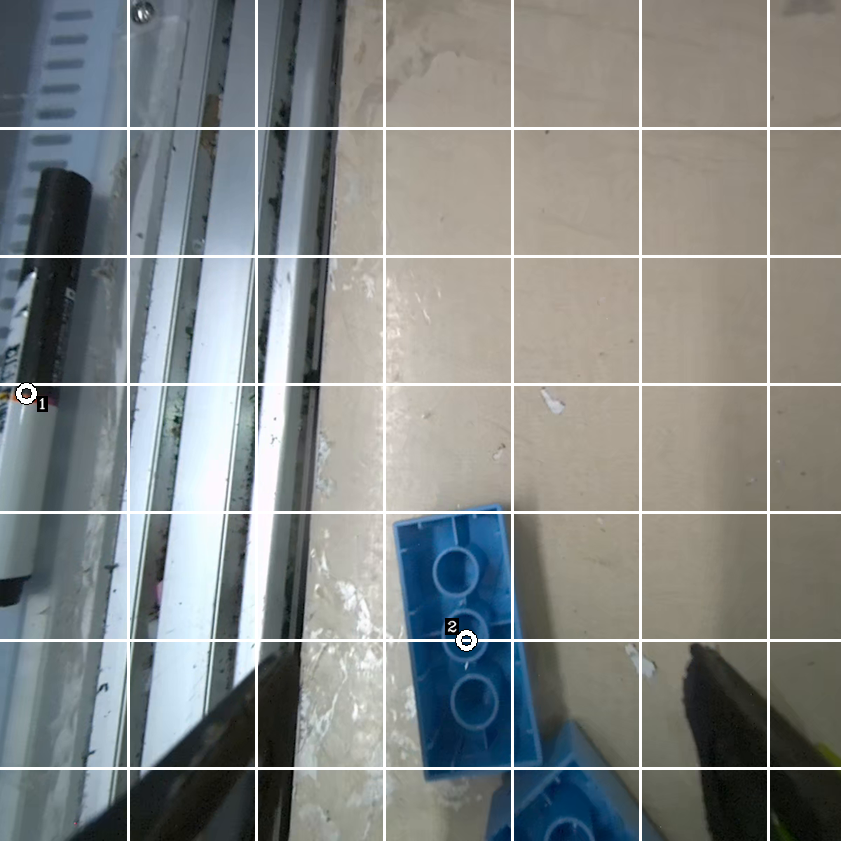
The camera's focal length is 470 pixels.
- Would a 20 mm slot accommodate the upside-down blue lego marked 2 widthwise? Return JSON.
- {"result": false}
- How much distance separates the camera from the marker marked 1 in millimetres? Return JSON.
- {"result_mm": 162}
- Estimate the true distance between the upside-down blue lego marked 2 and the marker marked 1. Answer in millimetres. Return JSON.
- {"result_mm": 168}
